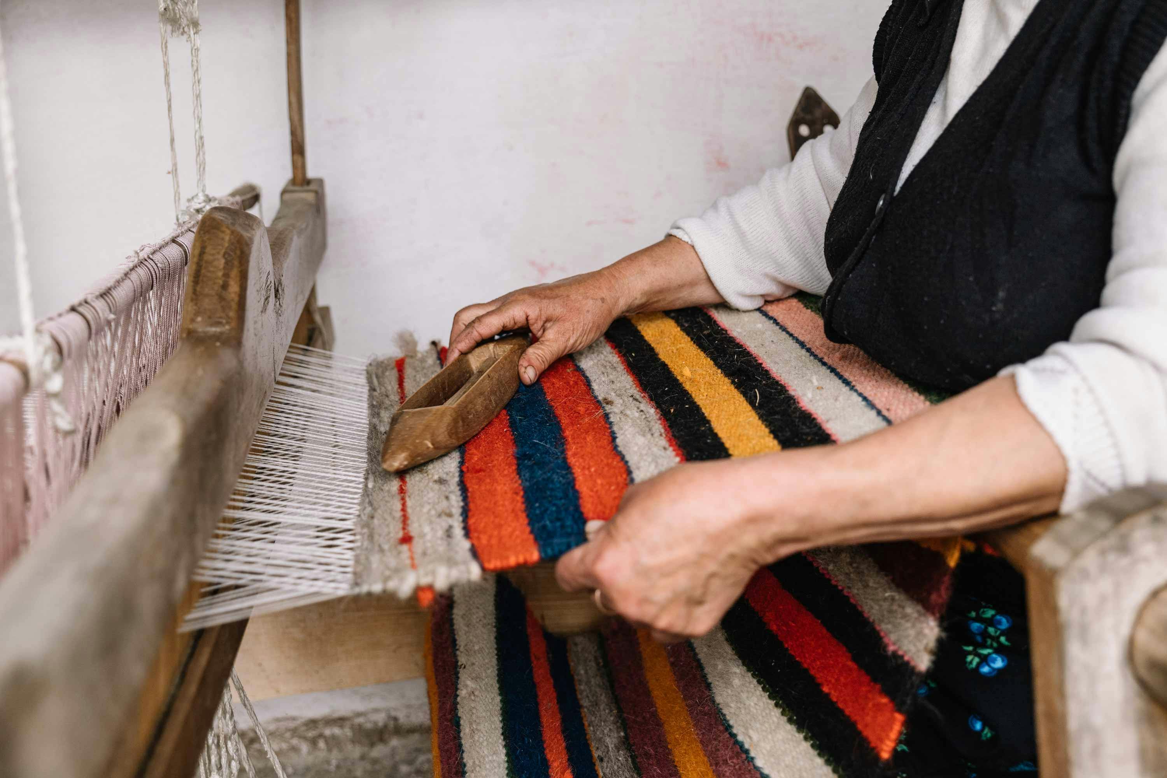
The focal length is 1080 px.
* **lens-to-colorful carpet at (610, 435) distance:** 1.058 m.
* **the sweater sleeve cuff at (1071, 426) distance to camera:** 0.812 m.
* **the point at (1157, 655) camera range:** 0.773 m.
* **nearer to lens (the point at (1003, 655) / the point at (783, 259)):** The point at (1003, 655).
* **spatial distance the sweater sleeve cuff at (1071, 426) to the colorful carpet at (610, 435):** 0.420 m.
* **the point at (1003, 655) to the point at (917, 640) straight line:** 0.121 m.
